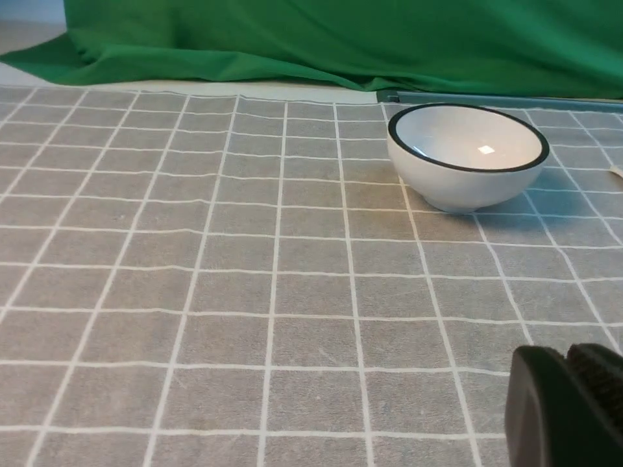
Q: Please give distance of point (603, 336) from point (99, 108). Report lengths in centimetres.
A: ~44.2 centimetres.
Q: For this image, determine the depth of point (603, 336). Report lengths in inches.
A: ~12.8 inches.
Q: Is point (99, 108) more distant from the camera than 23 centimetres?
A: Yes.
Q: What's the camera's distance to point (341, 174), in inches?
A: ~18.2 inches.
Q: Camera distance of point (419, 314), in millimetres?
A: ~331 millimetres.
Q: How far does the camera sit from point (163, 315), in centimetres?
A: ~31.9 centimetres.
